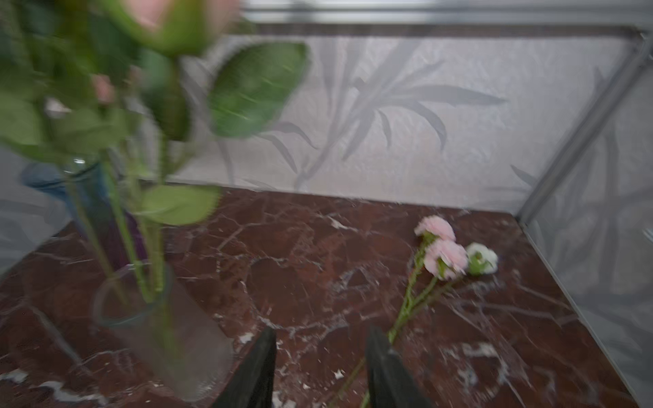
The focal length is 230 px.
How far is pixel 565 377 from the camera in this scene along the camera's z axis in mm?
334

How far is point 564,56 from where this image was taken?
410mm

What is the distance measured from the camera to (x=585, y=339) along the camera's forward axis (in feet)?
1.216

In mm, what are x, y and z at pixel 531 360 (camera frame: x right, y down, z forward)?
(326, 221, 350)

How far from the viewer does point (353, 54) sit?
46.7 cm

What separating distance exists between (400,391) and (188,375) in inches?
12.76

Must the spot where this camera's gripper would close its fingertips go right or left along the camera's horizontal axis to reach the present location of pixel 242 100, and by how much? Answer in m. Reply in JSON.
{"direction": "left", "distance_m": 0.035}

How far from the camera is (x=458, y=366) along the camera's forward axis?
34.5 cm

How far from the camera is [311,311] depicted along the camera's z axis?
0.409m

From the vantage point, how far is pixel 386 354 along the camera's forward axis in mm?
75

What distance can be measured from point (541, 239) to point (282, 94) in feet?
2.387

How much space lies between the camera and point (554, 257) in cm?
51.8

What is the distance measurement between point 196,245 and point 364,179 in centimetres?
44.5

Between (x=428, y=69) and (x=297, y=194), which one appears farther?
(x=297, y=194)

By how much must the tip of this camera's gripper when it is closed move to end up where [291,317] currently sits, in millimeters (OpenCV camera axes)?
(-46, 132, 309)

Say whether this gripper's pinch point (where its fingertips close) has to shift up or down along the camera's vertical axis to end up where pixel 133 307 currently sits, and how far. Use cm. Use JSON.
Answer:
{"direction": "down", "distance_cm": 5.0}

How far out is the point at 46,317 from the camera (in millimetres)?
412

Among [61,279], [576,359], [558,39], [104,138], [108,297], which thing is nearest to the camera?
[104,138]

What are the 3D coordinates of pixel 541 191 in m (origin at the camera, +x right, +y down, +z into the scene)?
(0.525, -0.031, 0.538)

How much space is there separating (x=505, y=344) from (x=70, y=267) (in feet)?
2.750

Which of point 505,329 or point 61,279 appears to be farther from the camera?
point 61,279

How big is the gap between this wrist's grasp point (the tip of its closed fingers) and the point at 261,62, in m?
0.114

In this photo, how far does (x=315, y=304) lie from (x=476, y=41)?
540mm

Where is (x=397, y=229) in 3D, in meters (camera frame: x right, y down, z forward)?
(0.189, 0.053, 0.549)

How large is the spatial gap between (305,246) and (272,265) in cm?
8.2

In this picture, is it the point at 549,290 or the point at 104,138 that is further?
the point at 549,290

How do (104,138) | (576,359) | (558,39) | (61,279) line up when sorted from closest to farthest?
1. (104,138)
2. (576,359)
3. (558,39)
4. (61,279)
